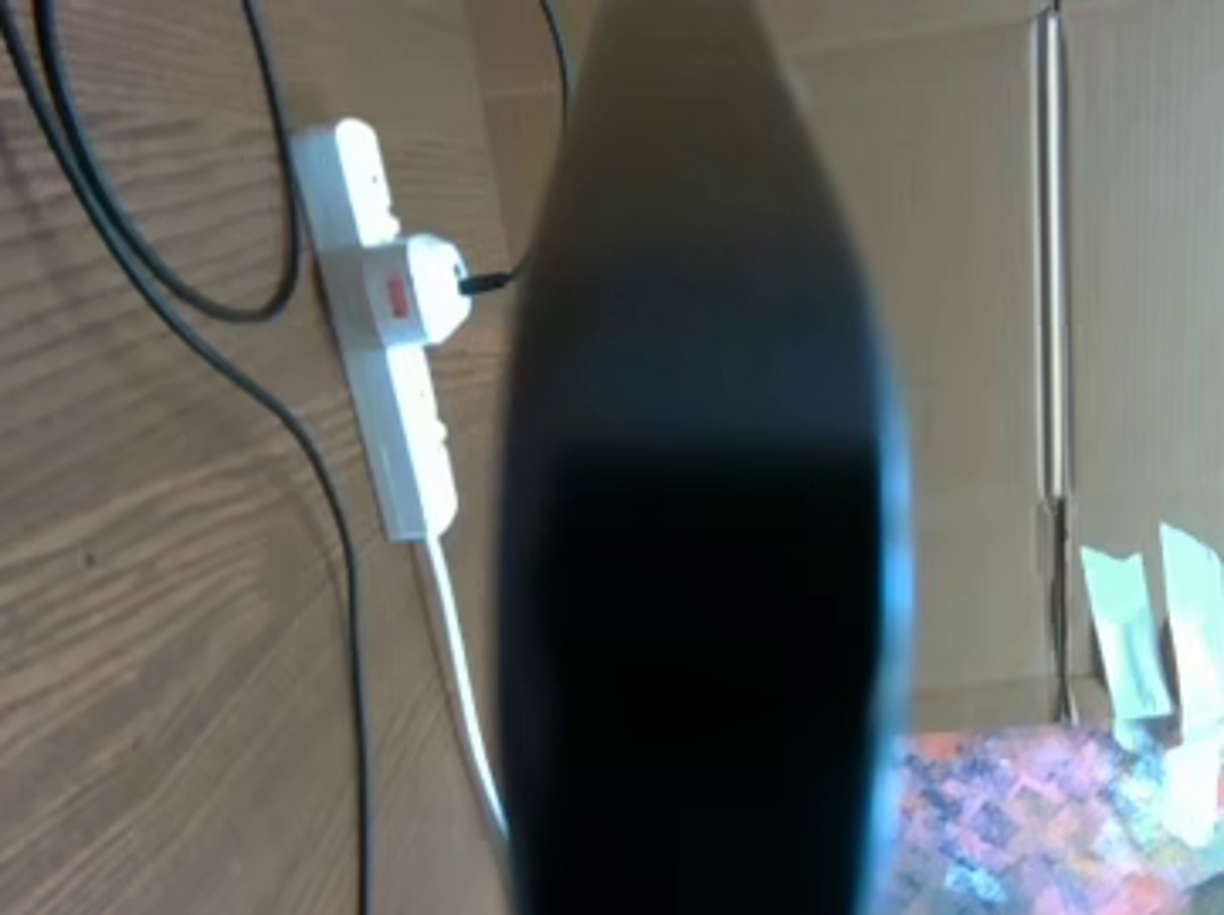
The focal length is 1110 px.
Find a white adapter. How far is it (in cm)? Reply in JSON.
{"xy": [398, 306], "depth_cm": 52.3}
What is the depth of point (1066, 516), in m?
0.977
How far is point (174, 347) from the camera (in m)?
0.398
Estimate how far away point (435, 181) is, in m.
0.726
